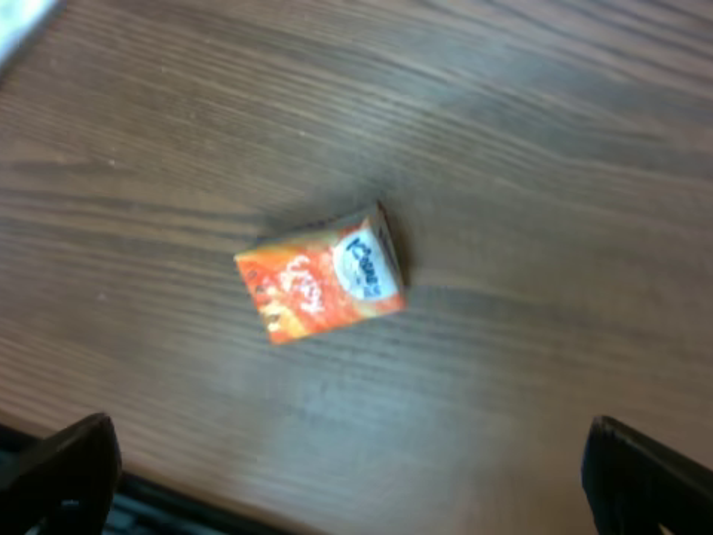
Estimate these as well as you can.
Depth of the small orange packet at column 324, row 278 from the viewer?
0.231 m
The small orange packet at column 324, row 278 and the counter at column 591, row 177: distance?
0.136 m
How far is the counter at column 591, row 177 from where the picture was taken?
0.230 m
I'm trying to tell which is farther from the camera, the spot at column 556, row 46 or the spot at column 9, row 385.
the spot at column 9, row 385
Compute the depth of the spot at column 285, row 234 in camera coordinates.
0.261 m
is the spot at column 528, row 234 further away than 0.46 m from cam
nope
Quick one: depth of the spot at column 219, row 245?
0.271 m
